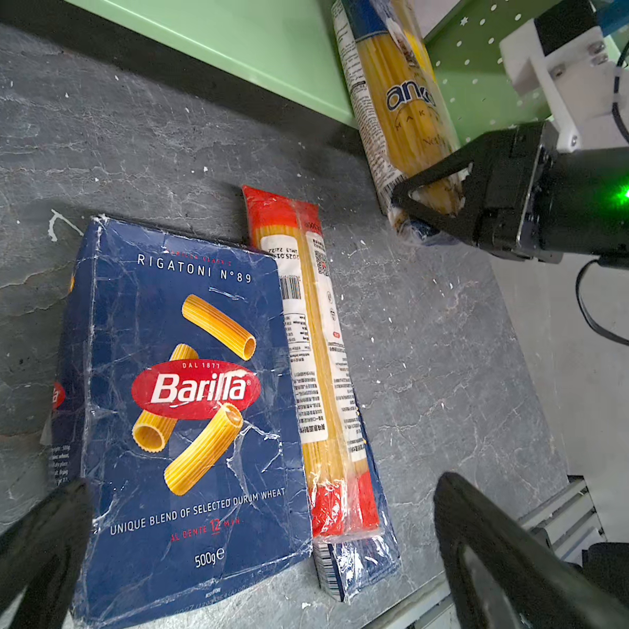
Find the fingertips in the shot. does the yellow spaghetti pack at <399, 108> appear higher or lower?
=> The yellow spaghetti pack at <399, 108> is higher in the shot.
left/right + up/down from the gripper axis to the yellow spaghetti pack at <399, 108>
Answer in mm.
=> To center the yellow spaghetti pack at <399, 108> on the tool axis, the gripper moves 117 mm right and 89 mm up.
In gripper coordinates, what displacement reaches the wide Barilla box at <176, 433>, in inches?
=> Using the gripper's own axes, the move from the fingertips to the wide Barilla box at <176, 433> is 2.0 in left, 2.9 in down and 3.6 in forward.
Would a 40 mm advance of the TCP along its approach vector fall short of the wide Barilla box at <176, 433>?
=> Yes
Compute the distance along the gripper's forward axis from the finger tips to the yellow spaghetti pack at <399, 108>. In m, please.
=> 0.265 m from the fingertips.
